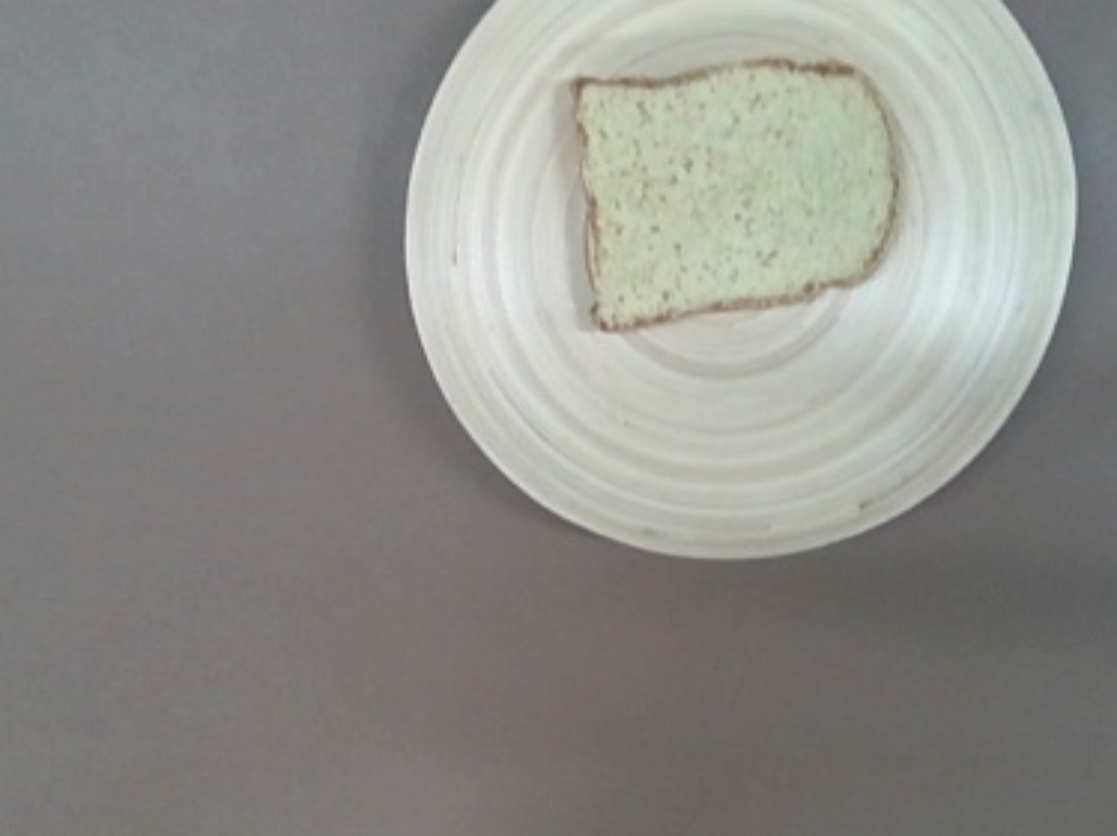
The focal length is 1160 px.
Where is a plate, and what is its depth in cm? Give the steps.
Location: (742, 431)
Edges: (407, 222), (1073, 222)
Apparent size = 1073 − 407 = 666 px
True size ≈ 30.1 cm
Depth = focal length × true size ÷ apparent size = 1160 × 30.1 ÷ 666 = 52.4 cm
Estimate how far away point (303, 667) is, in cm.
63.4
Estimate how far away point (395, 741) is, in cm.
64.0
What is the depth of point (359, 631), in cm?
62.7
